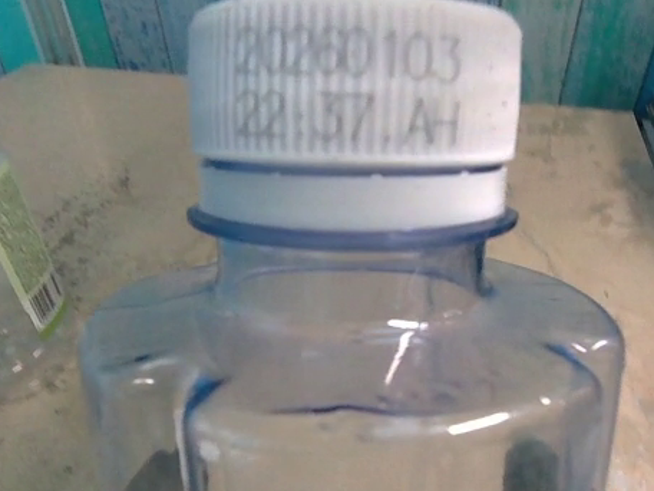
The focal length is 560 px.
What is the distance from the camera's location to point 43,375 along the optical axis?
0.965ft

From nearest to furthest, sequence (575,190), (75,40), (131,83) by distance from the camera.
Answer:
(575,190) < (131,83) < (75,40)

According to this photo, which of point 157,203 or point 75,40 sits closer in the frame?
point 157,203

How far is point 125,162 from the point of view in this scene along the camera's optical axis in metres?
0.50

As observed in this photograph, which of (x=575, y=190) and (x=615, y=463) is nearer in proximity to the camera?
(x=615, y=463)

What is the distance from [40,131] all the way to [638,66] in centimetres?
61.3

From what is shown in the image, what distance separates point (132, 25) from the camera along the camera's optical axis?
2.398ft

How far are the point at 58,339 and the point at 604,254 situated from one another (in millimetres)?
339

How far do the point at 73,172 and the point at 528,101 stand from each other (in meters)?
0.48

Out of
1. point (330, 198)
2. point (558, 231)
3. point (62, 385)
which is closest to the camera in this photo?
point (330, 198)

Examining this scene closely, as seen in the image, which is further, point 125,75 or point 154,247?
point 125,75

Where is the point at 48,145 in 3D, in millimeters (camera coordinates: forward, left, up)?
(529, 257, 91)

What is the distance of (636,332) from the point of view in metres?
0.31

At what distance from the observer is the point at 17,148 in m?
0.53

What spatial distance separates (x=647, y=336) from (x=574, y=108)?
0.33 m

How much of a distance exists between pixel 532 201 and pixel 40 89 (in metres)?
0.54

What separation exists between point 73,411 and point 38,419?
17 mm

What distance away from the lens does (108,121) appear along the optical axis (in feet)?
1.87

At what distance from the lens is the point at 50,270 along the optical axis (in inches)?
11.30

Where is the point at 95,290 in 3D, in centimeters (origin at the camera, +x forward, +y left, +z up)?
(35.9, 14.6, -2.9)

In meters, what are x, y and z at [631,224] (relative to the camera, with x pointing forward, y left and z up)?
(0.399, -0.222, 0.015)

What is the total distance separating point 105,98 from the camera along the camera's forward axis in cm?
62.1

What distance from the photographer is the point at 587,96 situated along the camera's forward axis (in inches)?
24.36
